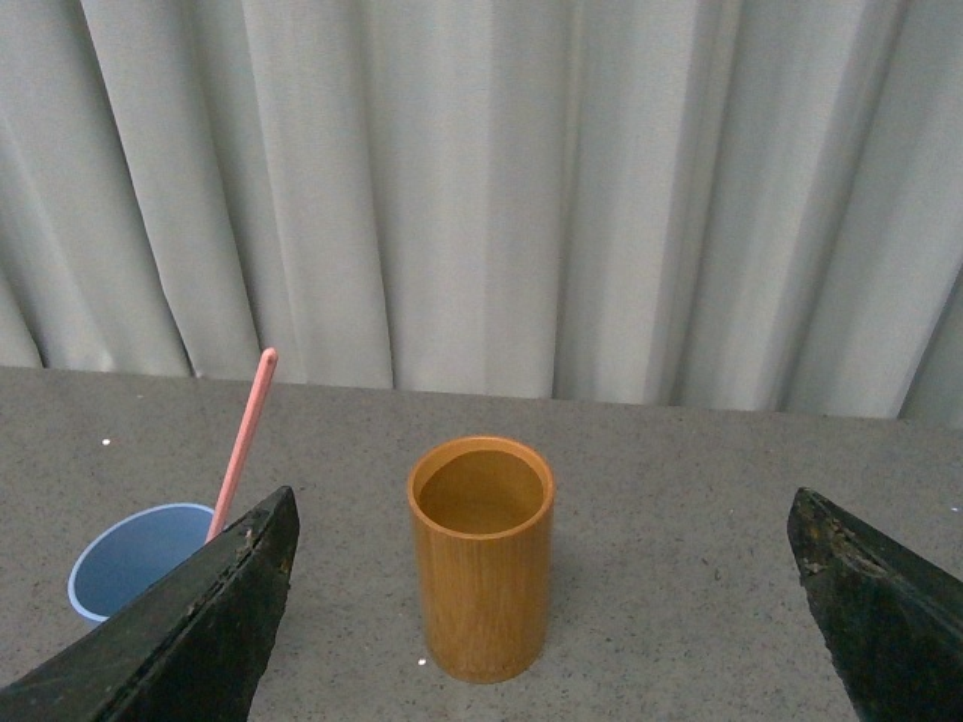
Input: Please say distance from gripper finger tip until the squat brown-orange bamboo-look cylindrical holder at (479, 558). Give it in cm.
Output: Approximately 22 cm.
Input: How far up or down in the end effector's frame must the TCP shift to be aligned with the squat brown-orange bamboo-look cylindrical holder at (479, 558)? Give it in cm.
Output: Down: 17 cm.
